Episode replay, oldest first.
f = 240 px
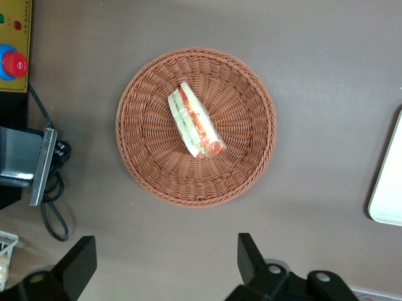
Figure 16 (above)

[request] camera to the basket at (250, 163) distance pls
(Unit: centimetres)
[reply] 47.6 centimeters
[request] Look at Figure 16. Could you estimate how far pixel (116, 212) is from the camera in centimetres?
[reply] 54.1 centimeters
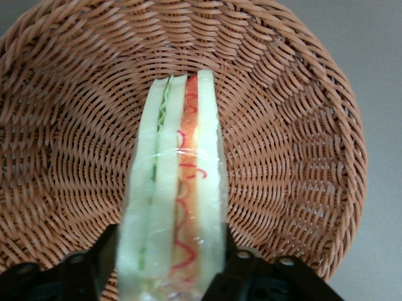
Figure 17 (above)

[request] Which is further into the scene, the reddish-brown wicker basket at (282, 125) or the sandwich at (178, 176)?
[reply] the reddish-brown wicker basket
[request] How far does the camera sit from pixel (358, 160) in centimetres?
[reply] 17.7 centimeters
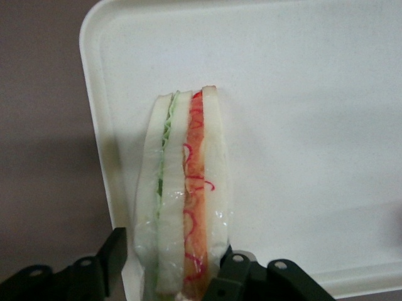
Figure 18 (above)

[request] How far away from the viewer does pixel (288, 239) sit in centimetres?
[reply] 22.1 centimeters
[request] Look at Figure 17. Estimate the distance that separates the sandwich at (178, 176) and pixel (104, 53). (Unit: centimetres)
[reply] 12.5 centimeters
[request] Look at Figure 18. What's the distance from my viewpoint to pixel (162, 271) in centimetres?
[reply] 10.5 centimeters
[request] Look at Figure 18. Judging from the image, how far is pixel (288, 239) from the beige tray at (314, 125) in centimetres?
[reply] 10.5 centimeters
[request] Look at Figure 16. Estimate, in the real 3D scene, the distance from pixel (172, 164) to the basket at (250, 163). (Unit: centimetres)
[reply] 15.9 centimeters
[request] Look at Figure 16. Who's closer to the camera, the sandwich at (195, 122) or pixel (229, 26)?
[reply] the sandwich at (195, 122)
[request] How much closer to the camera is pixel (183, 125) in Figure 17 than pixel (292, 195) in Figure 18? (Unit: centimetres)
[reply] 6.7 centimeters
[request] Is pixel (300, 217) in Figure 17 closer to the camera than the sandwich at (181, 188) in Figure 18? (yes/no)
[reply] no
